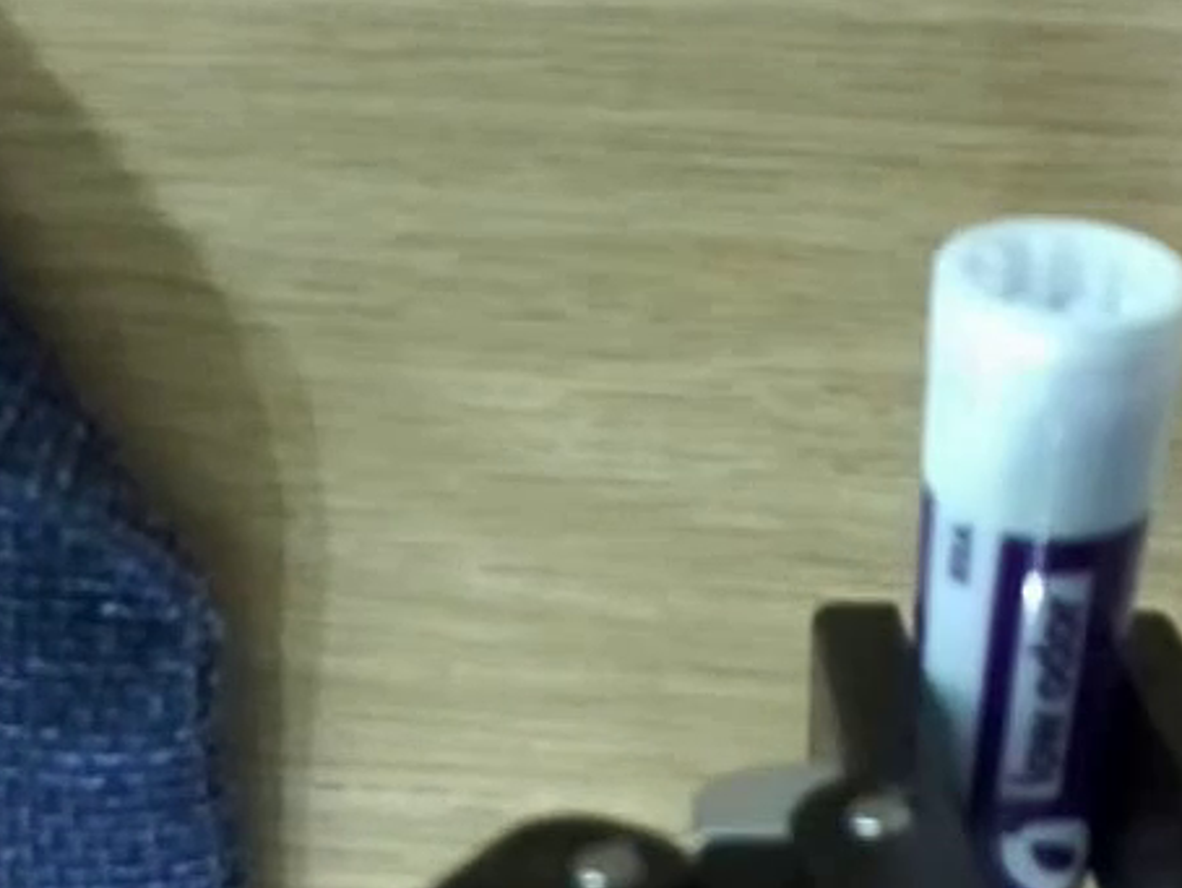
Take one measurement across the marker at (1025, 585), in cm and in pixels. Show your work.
Real span ≈ 1.6 cm
Edges: (920, 570), (1131, 601)
Apparent span = √((1131 − 920)² + (601 − 570)²) = 213 px
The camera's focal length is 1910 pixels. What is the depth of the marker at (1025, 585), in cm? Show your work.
Depth = focal length × real span / apparent span = 1910 × 1.6 / 213 = 14.3 cm
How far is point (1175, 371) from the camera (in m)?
0.141
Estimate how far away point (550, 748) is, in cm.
21.3
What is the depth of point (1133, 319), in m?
0.136
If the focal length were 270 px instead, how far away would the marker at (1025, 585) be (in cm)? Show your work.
Depth = focal length × real span / apparent span = 270 × 1.6 / 213 = 2.0 cm
